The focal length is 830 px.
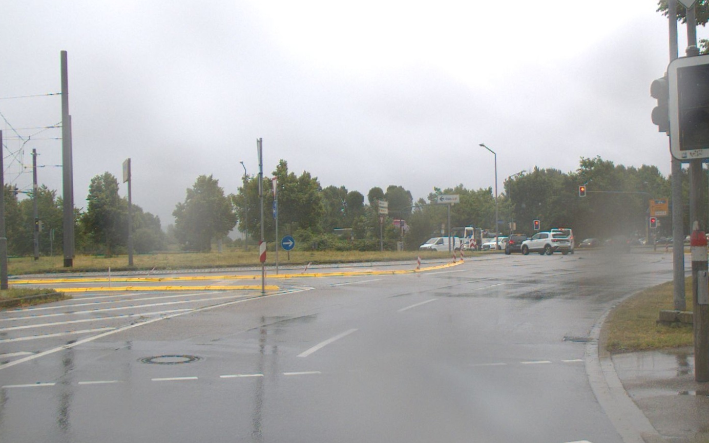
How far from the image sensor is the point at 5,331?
13.2 m

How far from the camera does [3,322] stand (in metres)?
14.4

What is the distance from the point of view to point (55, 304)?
17.6m

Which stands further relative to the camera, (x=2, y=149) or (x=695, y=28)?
(x=2, y=149)

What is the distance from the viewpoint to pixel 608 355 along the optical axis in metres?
10.3

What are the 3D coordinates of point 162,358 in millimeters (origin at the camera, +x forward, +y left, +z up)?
(10107, 2305, -1577)

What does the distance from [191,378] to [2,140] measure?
41.1ft

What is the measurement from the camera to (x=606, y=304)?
669 inches

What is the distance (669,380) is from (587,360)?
65.5 inches

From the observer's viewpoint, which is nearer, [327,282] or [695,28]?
[695,28]

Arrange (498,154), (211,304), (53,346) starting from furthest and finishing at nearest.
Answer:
(498,154) → (211,304) → (53,346)

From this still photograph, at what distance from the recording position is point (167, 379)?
8692 millimetres

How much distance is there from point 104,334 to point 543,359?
6588 mm

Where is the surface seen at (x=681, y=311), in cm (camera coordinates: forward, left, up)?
(1445, -584, -152)

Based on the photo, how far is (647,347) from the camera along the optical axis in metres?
10.7

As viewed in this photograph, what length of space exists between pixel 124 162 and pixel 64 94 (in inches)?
189

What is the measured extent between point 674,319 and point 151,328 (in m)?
8.15

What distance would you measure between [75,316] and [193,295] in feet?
16.8

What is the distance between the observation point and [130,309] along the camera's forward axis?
660 inches

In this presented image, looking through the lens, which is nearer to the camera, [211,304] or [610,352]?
[610,352]

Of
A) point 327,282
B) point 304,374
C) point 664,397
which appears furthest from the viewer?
point 327,282

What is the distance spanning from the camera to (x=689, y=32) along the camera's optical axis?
330 inches

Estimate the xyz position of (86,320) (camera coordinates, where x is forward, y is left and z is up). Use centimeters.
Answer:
(1467, 465, -165)
